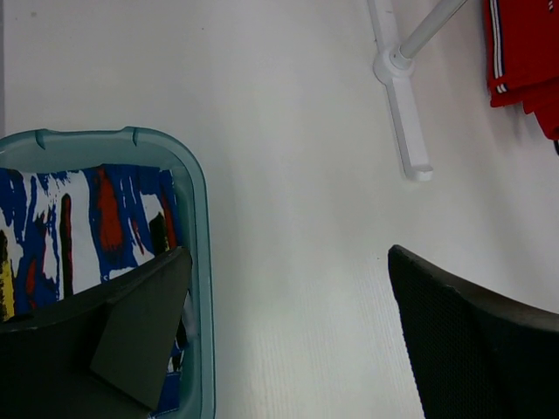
what depth is the surface at (68, 84) at
Answer in metres. Round it.
0.46
what depth is the surface at (484, 387) at
Answer in metres. Round it.
0.08
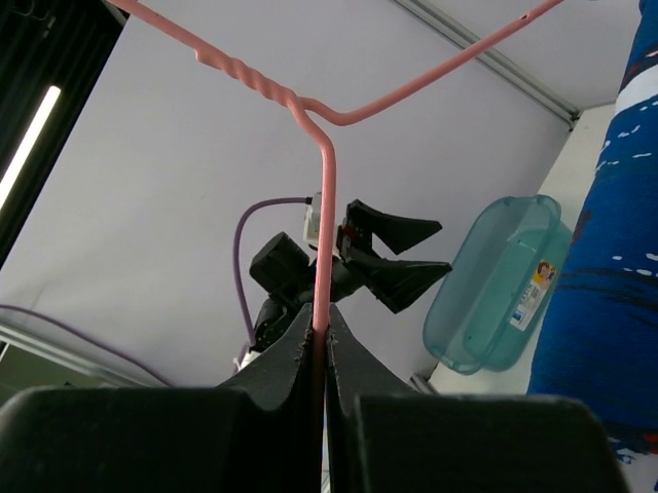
what depth is the surface at (553, 29) at
Answer in metres. Round it.
0.73
what depth is the surface at (321, 63) at
Answer in metres. Round it.
0.85
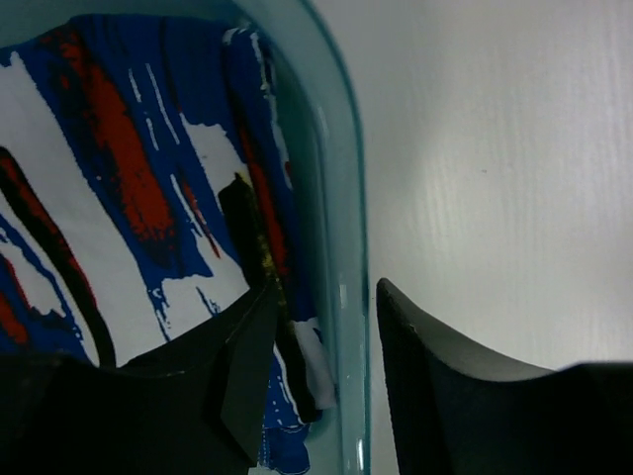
what depth is the surface at (344, 152) at
Answer in metres. Round it.
0.20
what depth is the surface at (487, 423) at
Answer in metres. Round it.
0.05
